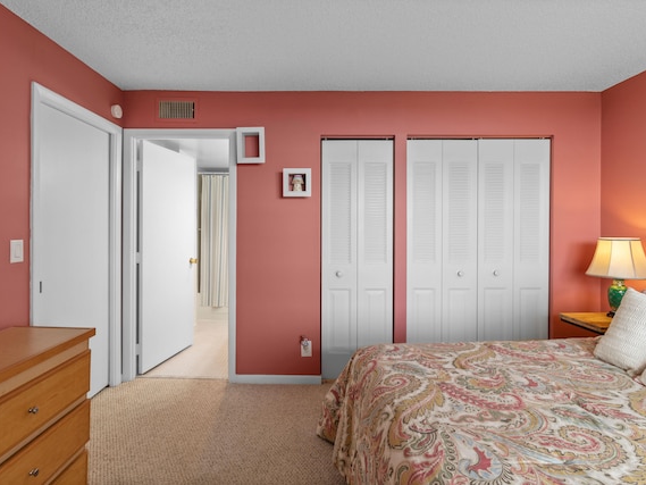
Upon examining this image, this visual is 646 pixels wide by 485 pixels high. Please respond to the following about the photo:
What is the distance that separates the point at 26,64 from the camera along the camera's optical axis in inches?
82.3

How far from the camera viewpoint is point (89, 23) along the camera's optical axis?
84.6 inches

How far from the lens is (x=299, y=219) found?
127 inches

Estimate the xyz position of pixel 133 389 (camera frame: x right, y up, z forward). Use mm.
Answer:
(-1543, -1191, 2997)

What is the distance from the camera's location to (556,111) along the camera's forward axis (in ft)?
10.8

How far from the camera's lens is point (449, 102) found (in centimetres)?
325

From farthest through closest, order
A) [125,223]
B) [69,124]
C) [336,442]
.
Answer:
[125,223] → [69,124] → [336,442]

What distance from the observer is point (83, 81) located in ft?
8.56

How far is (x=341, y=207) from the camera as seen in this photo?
324 centimetres

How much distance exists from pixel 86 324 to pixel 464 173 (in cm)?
326

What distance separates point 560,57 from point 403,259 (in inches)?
71.8

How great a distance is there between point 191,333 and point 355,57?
327 cm

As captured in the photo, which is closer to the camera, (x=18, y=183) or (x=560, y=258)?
(x=18, y=183)

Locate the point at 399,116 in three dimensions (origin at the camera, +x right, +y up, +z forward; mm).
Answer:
(648, 1079, 3236)

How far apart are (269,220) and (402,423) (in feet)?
7.17

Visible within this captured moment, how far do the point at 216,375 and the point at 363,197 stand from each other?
2.07 meters

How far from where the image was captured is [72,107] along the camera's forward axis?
2.47 m

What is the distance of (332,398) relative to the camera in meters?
2.24

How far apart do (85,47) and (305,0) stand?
153cm

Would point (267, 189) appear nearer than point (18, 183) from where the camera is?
No

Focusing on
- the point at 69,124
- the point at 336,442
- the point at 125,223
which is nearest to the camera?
the point at 336,442

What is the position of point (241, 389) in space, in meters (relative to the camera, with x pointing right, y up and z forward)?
(-0.68, -1.21, 3.07)

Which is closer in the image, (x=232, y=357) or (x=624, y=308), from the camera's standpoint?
(x=624, y=308)
